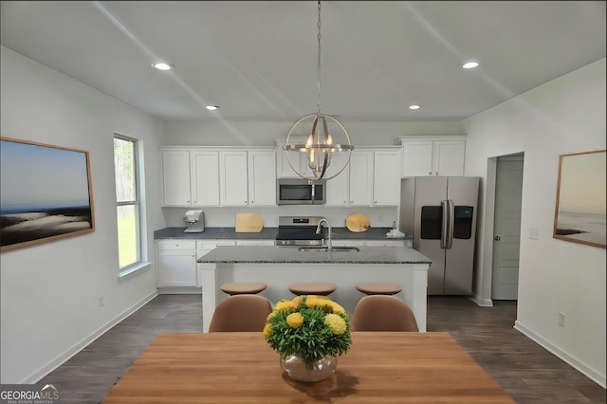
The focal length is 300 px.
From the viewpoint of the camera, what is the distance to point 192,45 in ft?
6.77

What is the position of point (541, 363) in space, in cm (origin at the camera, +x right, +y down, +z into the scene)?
(206, 140, 258)

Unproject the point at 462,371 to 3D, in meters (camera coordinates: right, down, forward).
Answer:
(0.70, 0.75, 1.32)

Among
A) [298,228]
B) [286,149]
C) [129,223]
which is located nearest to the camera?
[286,149]

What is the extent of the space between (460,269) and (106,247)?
4.36 m

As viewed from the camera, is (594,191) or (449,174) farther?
(449,174)

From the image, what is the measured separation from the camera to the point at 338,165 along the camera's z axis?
4430mm

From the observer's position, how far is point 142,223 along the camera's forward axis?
4.01 meters

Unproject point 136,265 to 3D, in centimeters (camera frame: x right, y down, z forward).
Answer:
(-219, 82, 389)

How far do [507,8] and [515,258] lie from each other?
13.5 feet

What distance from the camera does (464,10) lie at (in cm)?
143

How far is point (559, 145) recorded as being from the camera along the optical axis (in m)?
0.96

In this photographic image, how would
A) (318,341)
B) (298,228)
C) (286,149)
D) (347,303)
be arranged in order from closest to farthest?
(318,341), (286,149), (347,303), (298,228)

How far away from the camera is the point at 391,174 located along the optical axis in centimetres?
451

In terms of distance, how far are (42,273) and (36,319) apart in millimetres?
1026

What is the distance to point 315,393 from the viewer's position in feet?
3.85

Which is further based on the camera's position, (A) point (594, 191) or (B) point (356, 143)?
(B) point (356, 143)

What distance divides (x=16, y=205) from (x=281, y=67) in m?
1.94

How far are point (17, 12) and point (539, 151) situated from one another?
65.9 inches

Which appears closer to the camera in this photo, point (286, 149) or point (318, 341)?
point (318, 341)

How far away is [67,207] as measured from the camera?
2.47 meters

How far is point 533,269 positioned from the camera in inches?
43.8

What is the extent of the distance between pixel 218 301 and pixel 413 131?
148 inches
